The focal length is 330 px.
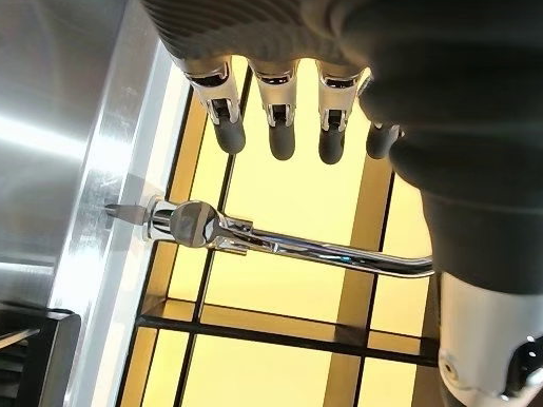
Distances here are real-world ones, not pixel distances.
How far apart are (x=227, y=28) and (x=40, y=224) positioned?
24.1 centimetres

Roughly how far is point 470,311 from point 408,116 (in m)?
0.039

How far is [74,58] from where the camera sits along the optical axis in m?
0.272

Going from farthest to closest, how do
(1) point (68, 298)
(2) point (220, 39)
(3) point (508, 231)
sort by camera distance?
(1) point (68, 298)
(2) point (220, 39)
(3) point (508, 231)

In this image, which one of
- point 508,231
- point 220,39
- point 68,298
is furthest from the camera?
point 68,298

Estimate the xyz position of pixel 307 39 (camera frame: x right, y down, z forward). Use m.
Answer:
(0.007, -0.030, 0.063)

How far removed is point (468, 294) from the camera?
58 millimetres

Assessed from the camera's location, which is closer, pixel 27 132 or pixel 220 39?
pixel 220 39

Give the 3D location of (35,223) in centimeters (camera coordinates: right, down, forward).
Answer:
(-16.5, 1.5, 24.5)

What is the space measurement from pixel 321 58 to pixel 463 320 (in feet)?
0.198

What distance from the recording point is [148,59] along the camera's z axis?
0.956ft

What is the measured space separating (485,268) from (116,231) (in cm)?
27.2

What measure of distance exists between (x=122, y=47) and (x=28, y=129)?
0.095m

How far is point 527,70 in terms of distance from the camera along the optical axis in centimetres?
3.8

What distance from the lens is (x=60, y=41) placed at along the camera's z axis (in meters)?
0.268

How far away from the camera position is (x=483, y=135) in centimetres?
4.4

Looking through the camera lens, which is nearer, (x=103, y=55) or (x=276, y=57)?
(x=276, y=57)

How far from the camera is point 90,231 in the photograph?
0.262 metres

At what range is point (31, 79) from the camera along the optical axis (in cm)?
25.7

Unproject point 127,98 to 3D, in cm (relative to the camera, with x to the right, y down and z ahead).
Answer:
(-11.6, -8.3, 28.4)

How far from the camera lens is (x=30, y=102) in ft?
0.838

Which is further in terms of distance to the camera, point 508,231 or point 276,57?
point 276,57

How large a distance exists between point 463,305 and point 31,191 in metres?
0.279
